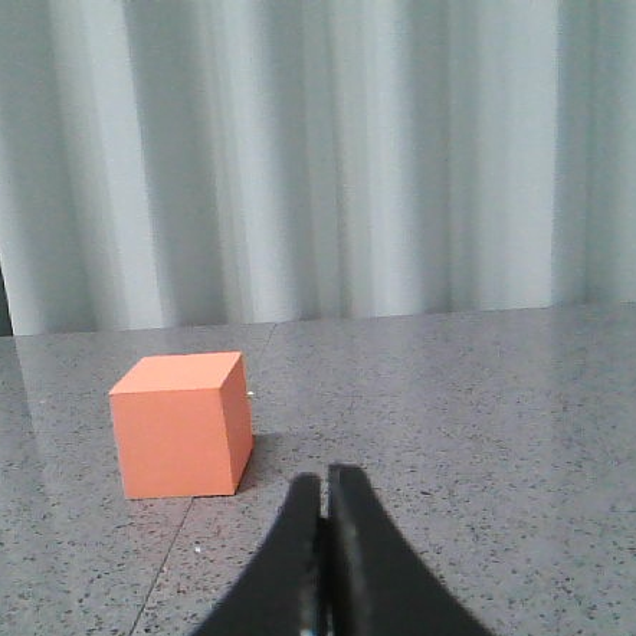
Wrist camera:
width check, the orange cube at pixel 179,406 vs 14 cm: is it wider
no
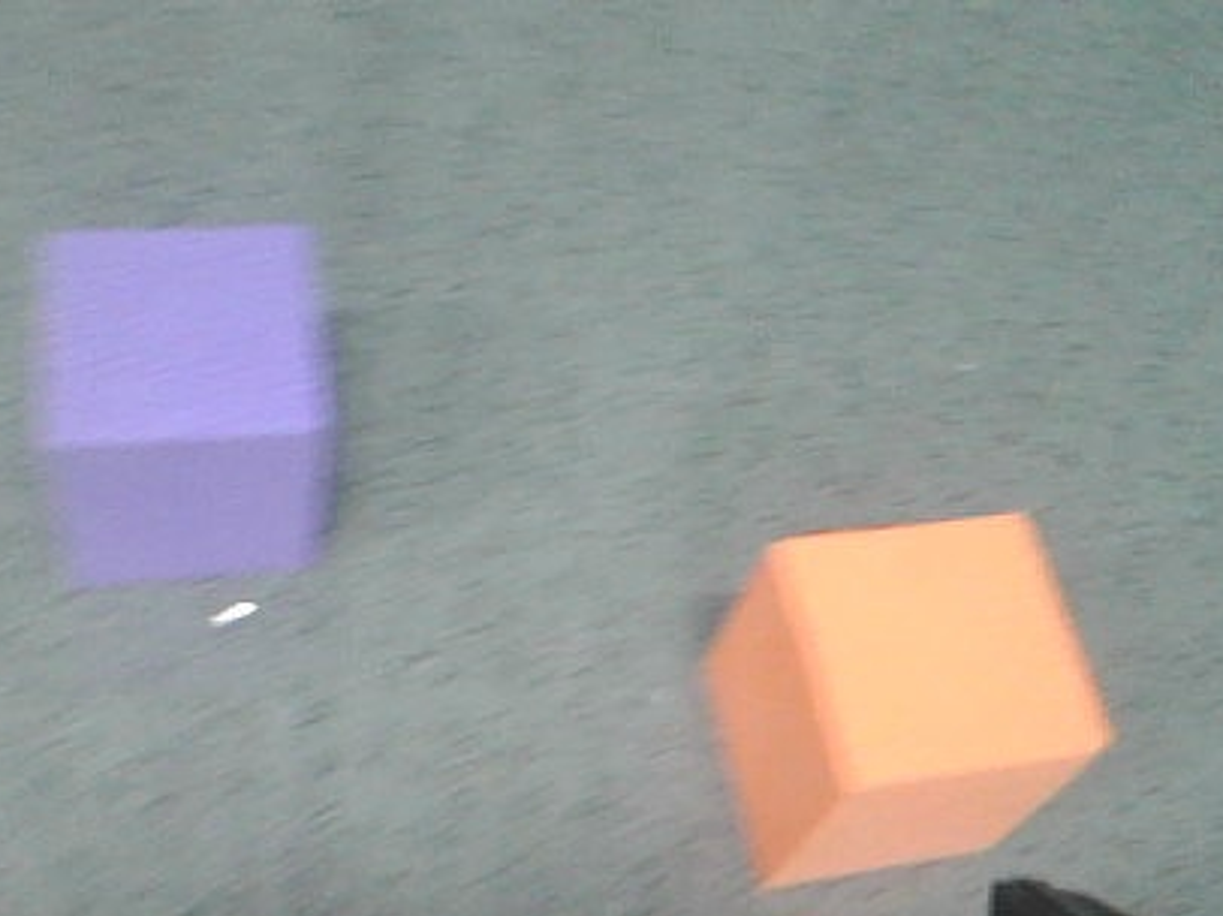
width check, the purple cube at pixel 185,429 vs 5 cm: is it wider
yes
